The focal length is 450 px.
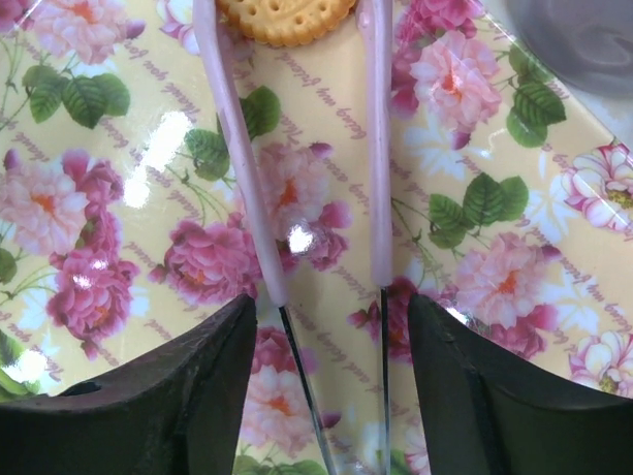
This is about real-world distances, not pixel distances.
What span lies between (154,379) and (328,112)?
0.102 m

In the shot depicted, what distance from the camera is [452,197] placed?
0.149 metres

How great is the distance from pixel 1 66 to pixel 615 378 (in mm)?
238

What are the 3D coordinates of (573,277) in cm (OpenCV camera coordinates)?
(8.9, 1.4, 14.8)

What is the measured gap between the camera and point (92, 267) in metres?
0.158

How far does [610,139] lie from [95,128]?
168mm

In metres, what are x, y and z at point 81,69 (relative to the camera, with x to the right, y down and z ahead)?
(-0.079, -0.057, 0.156)

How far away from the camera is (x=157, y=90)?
0.154 meters

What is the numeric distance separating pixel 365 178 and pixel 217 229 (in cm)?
5.3

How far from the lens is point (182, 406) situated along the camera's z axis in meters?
0.079

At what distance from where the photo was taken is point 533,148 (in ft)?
0.485

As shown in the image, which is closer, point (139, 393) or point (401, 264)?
point (139, 393)

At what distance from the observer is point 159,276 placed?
156 mm

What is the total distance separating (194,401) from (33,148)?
0.120m

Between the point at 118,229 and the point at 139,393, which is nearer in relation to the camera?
the point at 139,393

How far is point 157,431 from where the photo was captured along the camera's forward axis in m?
0.069

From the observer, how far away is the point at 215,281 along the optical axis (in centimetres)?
15.5

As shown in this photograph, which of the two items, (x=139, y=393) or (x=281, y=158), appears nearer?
(x=139, y=393)

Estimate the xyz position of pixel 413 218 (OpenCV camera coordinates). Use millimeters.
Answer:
(33, -6, 150)

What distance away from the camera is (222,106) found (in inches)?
5.45

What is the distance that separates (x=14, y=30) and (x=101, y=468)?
16.0 cm
